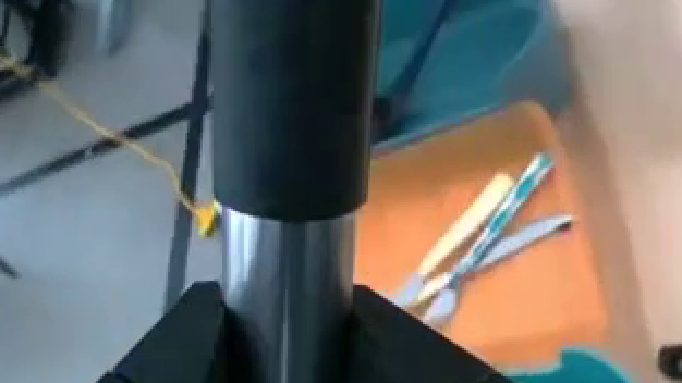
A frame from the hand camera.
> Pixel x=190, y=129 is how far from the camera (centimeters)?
234.0 cm
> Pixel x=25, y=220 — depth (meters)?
2.661 m
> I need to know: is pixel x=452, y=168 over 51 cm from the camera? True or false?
true
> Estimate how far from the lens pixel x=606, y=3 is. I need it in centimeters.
66.3 cm
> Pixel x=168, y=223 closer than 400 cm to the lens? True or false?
true
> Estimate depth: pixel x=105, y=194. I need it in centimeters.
244.7 cm
